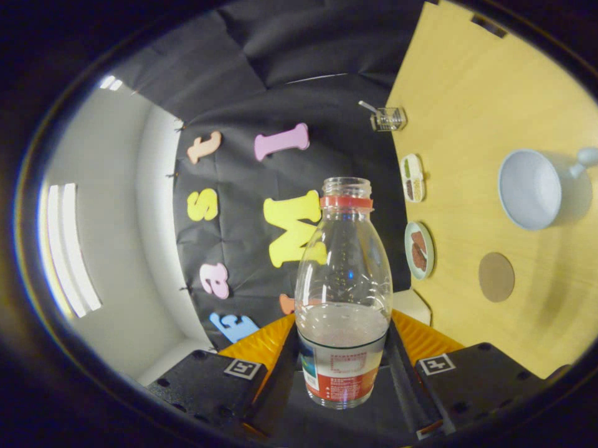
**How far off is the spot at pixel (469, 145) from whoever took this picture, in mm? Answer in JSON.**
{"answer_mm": 256}

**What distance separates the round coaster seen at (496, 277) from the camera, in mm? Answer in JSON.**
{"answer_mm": 206}

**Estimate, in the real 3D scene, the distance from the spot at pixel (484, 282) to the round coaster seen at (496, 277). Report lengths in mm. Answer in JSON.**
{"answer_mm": 44}

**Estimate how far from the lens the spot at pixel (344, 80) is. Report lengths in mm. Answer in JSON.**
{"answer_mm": 779}

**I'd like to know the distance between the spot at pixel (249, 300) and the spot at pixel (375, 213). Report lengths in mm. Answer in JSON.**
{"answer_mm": 820}

